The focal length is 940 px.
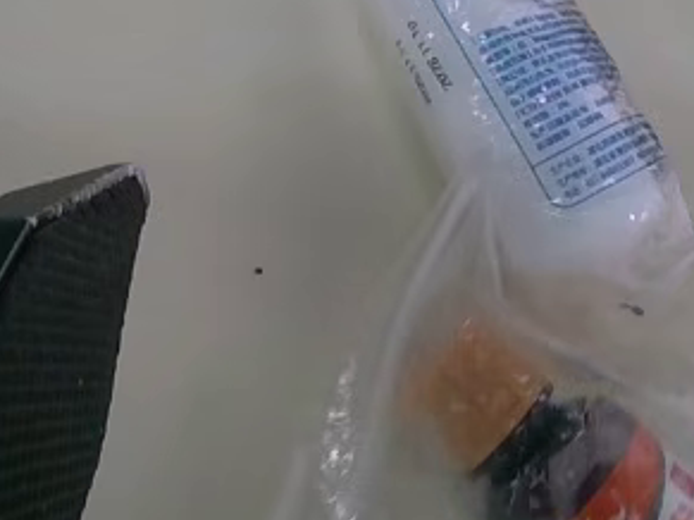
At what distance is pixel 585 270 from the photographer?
14.9 cm

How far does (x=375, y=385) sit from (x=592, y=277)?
1.52 inches

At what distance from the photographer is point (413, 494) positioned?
14.1 centimetres

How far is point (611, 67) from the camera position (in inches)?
6.03

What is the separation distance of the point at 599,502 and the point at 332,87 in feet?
0.253

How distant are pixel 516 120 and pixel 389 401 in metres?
0.047

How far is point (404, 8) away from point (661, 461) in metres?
0.083

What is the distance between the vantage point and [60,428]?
7.9cm

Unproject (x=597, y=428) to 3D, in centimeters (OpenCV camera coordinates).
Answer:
(3.7, 2.4, 14.0)

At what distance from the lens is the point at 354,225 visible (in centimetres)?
15.1

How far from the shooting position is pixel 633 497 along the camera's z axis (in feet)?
0.443

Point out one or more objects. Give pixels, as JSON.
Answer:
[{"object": "clear bag", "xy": [618, 518]}]

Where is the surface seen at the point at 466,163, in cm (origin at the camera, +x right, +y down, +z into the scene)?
(1.9, -1.6, 15.3)

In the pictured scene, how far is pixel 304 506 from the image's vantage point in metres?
0.137

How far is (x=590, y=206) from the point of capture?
0.144m

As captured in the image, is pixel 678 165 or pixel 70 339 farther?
pixel 678 165
